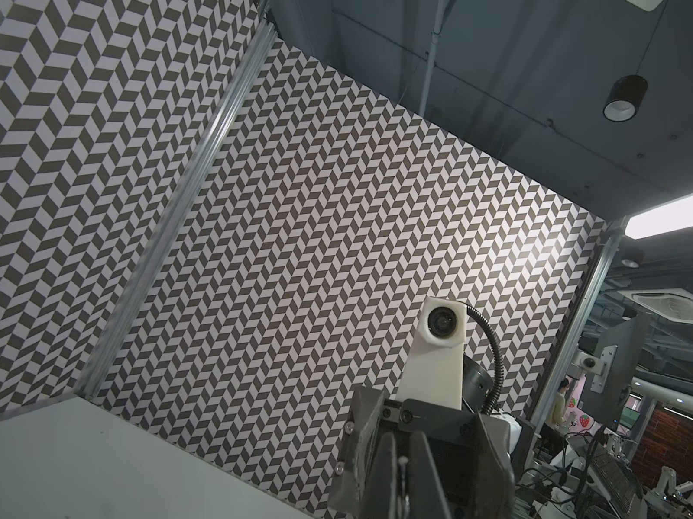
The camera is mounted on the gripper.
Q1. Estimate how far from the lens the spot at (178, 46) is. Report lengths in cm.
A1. 64.8 centimeters

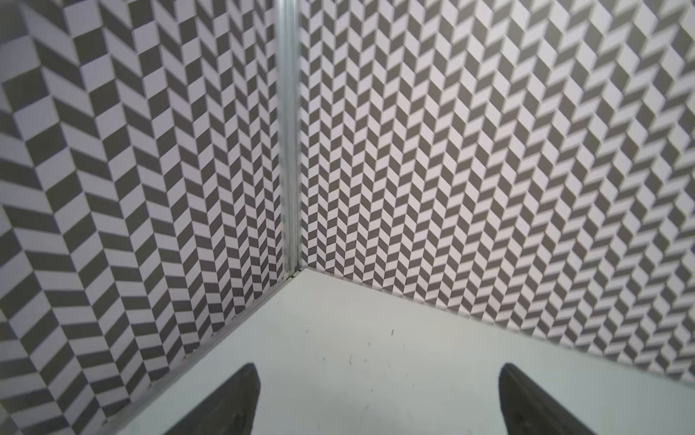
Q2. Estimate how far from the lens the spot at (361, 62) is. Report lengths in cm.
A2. 42.8 centimeters

